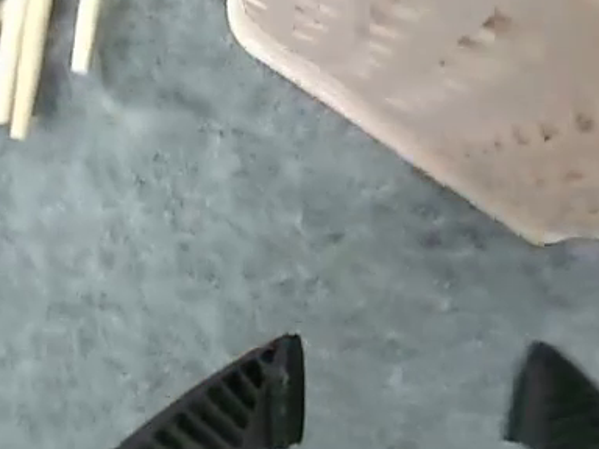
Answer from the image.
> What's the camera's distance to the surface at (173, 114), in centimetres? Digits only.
23.1
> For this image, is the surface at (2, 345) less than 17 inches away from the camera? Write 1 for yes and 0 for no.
1
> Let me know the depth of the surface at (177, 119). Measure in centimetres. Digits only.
23.1
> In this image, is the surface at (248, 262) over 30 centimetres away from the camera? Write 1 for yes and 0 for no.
0
